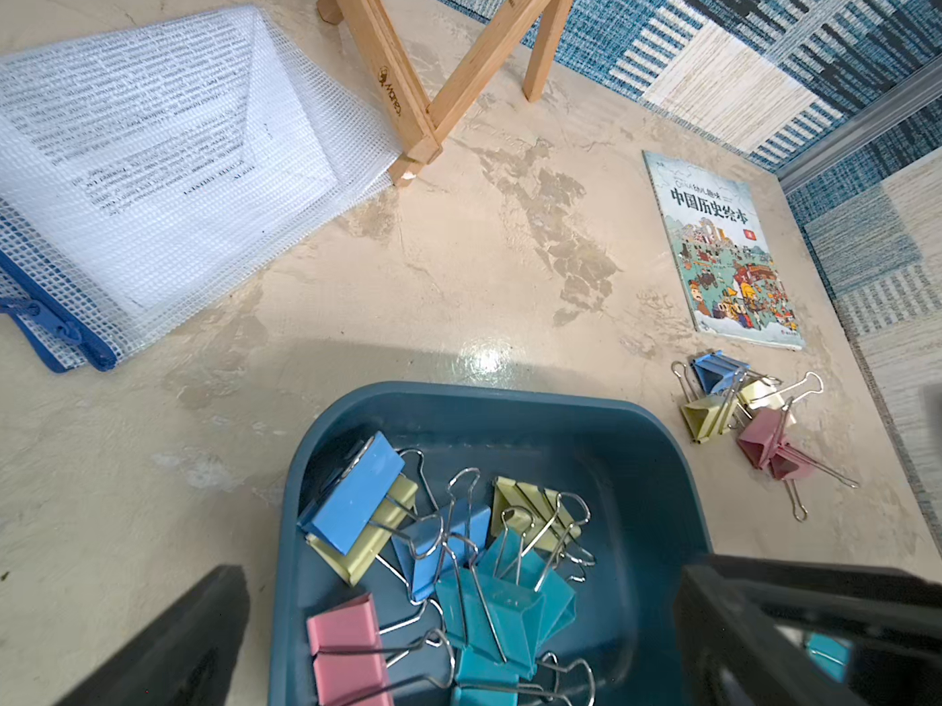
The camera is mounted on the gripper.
> distance gripper fingertips→the yellow clip seen at column 350, row 566? Round it.
I estimate 13 cm.
